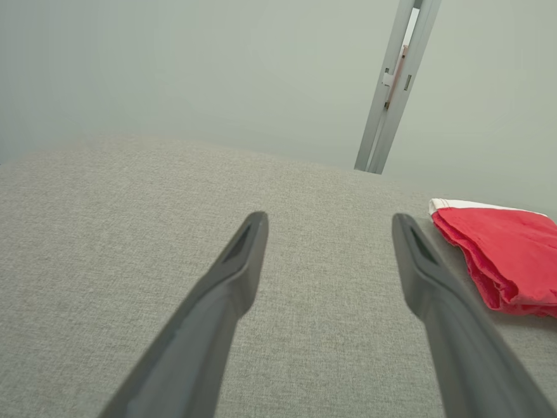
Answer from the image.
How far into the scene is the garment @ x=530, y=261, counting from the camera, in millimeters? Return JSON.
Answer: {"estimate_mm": 251}
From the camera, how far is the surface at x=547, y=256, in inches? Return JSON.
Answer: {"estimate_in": 10.2}
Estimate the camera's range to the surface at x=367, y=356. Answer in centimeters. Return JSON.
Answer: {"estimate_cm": 21.5}
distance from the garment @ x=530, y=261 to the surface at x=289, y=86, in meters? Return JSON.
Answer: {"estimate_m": 0.627}
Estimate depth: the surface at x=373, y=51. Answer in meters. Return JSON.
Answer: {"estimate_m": 0.671}
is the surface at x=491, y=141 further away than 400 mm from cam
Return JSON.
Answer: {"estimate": true}
